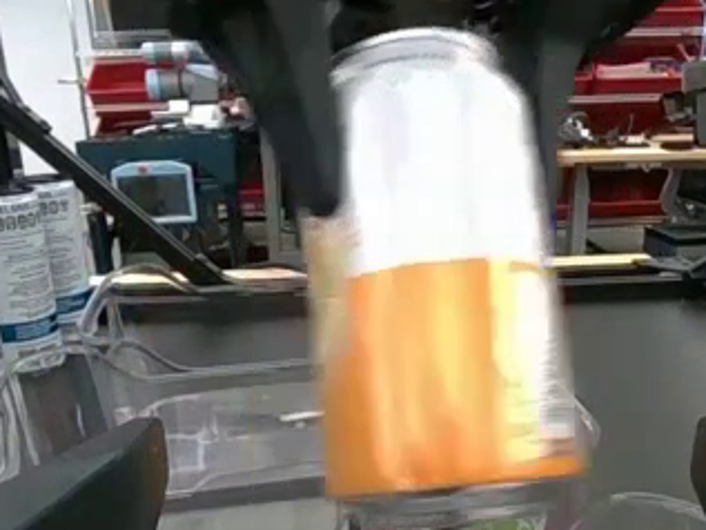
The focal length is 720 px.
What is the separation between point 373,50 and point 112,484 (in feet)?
0.441

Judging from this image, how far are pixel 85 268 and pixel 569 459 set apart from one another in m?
0.539

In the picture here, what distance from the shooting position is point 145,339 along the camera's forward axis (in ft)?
2.245

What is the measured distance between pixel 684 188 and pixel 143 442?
8.461 ft

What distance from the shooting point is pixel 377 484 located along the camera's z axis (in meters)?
0.156

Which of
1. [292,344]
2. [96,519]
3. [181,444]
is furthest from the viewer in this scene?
[292,344]

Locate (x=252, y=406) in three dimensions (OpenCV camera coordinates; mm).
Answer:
(-74, 105, 527)

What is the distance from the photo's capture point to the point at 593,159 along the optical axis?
209.5 cm

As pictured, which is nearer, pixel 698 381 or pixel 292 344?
pixel 698 381

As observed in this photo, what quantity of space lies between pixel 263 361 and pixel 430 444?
475mm

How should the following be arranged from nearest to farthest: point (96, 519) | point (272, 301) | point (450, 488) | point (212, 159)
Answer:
point (96, 519)
point (450, 488)
point (272, 301)
point (212, 159)

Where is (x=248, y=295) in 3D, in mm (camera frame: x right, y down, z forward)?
(-110, 33, 761)

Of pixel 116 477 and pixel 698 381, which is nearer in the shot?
pixel 116 477

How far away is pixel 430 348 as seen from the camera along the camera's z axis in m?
0.160

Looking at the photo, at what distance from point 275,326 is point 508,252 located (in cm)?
55.4

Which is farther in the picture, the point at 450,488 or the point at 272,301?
the point at 272,301

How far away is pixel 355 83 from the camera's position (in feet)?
0.607

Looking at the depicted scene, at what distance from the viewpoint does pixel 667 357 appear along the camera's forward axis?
2.009 feet

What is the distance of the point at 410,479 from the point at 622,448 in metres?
0.364

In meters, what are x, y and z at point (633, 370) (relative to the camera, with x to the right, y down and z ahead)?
(0.232, 0.088, 0.585)

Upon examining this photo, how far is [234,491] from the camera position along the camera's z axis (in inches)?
16.70

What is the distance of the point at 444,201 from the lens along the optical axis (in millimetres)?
170

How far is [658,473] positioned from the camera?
43.6 centimetres
